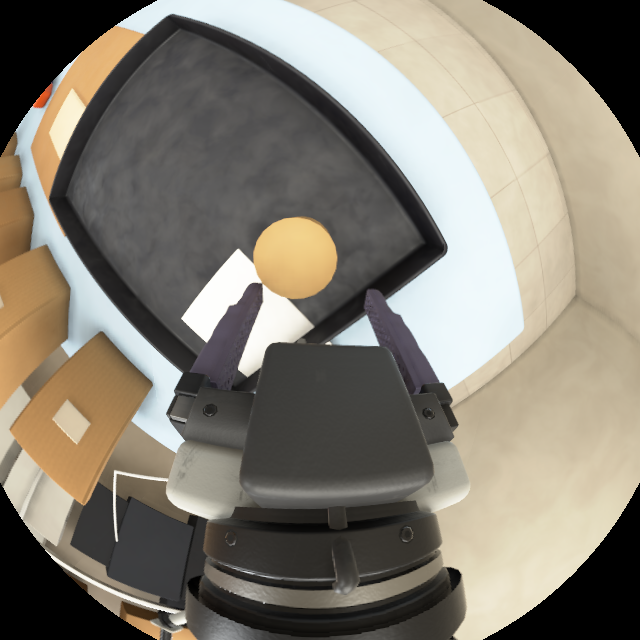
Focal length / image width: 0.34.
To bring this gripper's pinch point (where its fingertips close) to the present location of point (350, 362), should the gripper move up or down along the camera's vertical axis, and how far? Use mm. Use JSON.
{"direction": "down", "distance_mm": 29}

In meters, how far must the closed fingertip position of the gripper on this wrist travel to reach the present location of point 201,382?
0.113

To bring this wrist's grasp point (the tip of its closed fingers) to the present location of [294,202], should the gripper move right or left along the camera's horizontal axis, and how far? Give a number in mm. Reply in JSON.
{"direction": "left", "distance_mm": 23}

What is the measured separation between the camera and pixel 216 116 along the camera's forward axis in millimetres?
146

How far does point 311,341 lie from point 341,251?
0.109 m

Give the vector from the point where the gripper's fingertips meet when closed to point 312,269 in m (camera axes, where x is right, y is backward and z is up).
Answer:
(-0.001, 0.034, 0.012)

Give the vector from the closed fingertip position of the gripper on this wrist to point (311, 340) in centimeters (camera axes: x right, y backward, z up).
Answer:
(-0.6, -8.6, -4.4)

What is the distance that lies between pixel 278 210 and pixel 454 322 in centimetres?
28.3

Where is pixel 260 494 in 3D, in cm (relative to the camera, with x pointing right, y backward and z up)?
(-0.8, -2.3, -2.5)

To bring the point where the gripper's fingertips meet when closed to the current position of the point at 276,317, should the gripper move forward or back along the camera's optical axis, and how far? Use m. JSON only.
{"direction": "forward", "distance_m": 0.099}

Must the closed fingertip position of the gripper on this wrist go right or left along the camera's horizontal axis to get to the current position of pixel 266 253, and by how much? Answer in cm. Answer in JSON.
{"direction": "left", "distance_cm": 2.9}

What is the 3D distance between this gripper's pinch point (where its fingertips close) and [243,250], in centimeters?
11.9

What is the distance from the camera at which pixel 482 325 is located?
28.4cm

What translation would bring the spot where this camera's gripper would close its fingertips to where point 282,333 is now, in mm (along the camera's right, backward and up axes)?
(-45, -110, -37)

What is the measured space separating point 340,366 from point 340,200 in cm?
21.0

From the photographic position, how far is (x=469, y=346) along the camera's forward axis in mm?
302

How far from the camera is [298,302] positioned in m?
0.259

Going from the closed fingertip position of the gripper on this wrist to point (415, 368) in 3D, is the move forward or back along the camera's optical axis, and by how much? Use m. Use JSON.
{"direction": "back", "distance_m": 0.077}

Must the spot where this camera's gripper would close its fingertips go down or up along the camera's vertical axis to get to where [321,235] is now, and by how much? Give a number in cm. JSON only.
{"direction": "up", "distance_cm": 3.3}

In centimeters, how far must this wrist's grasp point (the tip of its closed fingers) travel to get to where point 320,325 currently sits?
10.3
